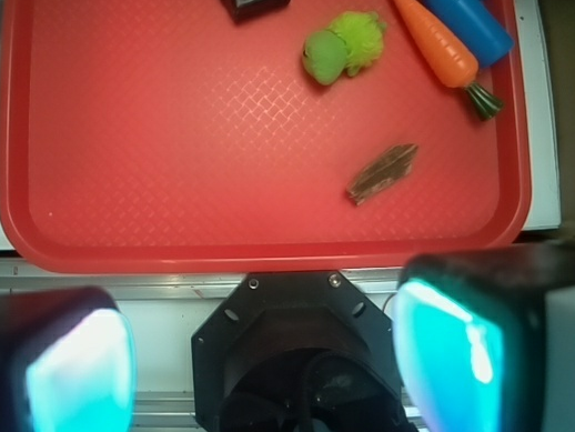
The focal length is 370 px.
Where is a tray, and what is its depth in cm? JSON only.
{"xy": [152, 163], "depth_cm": 29.3}
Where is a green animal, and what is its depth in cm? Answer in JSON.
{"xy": [342, 48], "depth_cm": 27.6}
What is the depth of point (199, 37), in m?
0.298
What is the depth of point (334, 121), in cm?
29.7
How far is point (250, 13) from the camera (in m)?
0.293
